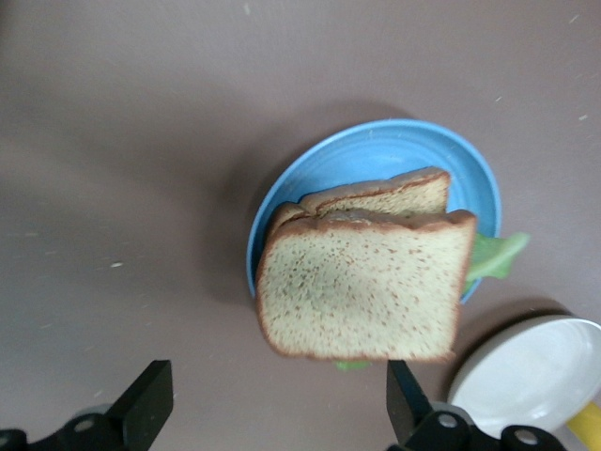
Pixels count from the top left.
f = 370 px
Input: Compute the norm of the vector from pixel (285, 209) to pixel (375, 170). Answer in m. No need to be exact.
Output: Pixel (285, 209) and pixel (375, 170) sit about 0.07 meters from each other.
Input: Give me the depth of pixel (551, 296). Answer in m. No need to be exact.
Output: The z-distance from the camera to pixel (551, 296) is 0.36 meters.
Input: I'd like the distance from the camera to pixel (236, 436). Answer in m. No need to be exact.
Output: Pixel (236, 436) lies at roughly 0.35 meters from the camera.
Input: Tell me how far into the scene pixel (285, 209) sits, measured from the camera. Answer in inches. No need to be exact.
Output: In camera coordinates, pixel (285, 209) has a depth of 9 inches.
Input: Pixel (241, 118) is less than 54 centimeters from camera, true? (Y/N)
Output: Y
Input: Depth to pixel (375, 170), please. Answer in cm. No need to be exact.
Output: The distance between the lens and pixel (375, 170) is 25 centimeters.
